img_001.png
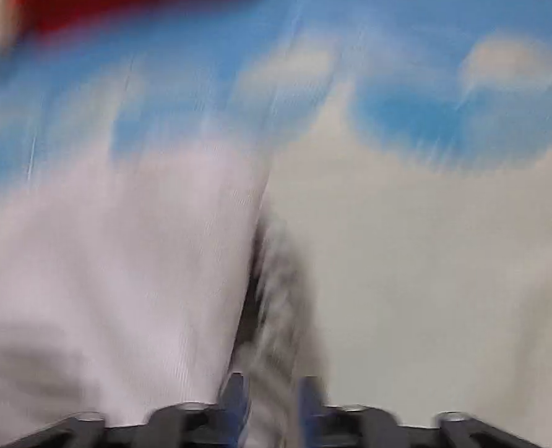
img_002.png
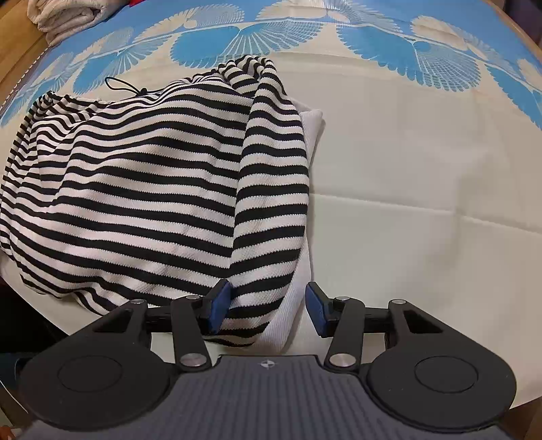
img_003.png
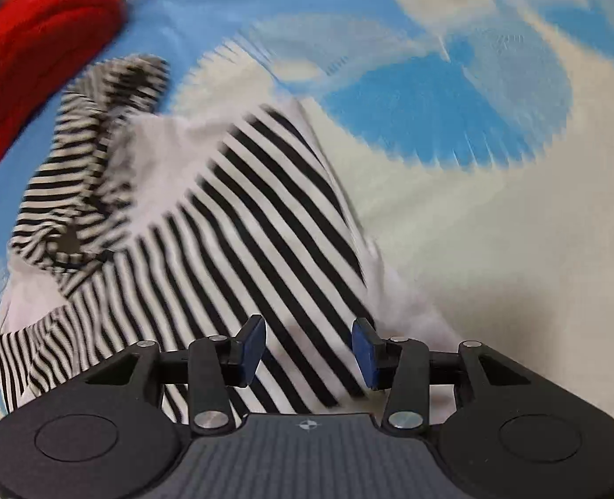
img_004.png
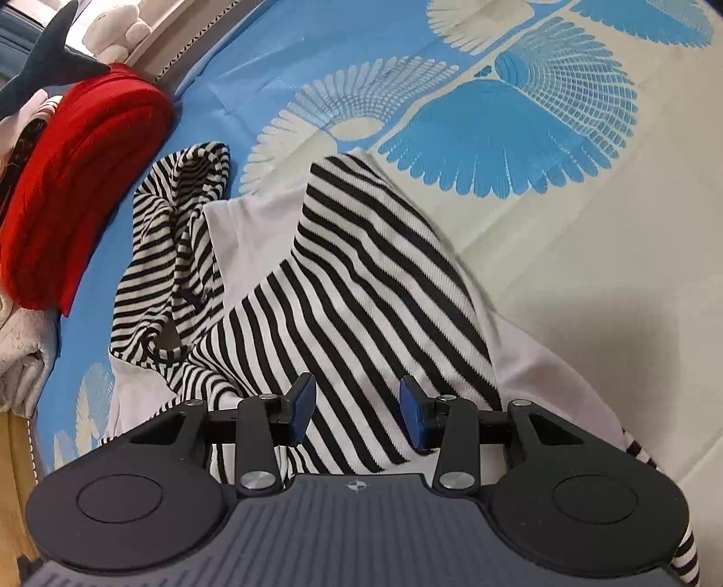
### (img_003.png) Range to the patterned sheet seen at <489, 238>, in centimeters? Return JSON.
{"estimate_cm": 18.5}

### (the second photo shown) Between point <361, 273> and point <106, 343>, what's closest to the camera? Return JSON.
{"estimate": "point <106, 343>"}

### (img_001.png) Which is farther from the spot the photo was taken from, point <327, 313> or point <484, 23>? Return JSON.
{"estimate": "point <484, 23>"}

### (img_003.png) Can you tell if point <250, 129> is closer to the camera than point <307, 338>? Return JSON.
{"estimate": false}

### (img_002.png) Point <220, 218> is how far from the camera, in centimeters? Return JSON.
{"estimate_cm": 19.5}

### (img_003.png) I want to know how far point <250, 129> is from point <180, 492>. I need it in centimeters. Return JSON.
{"estimate_cm": 25.4}

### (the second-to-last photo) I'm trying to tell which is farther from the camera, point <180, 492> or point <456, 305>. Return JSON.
{"estimate": "point <456, 305>"}

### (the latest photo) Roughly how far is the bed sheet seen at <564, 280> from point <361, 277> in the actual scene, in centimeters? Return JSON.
{"estimate_cm": 13.1}

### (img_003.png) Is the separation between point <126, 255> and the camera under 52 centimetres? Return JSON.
{"estimate": true}

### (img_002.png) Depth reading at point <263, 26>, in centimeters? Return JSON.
{"estimate_cm": 34.3}

